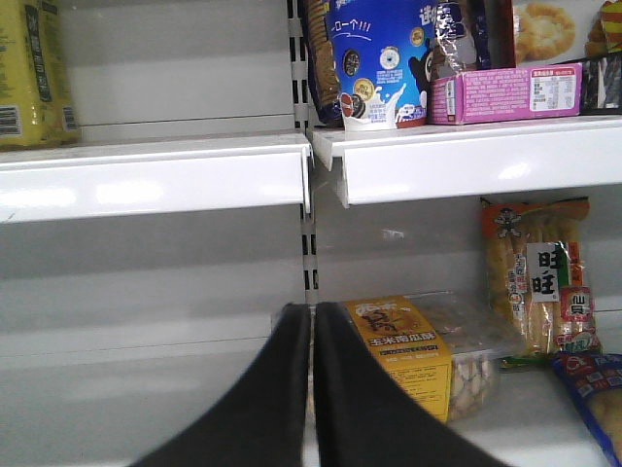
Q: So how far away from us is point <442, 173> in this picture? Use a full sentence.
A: From the look of it, point <442, 173> is 232 mm from the camera.
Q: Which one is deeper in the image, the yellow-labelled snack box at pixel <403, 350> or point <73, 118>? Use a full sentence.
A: Between point <73, 118> and the yellow-labelled snack box at pixel <403, 350>, the greater distance from the camera belongs to point <73, 118>.
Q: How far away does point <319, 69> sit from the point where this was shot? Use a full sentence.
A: Seen from the camera, point <319, 69> lies at a depth of 498 mm.
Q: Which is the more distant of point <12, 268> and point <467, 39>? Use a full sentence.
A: Checking point <12, 268> against point <467, 39>, the farther from the camera turns out to be point <12, 268>.
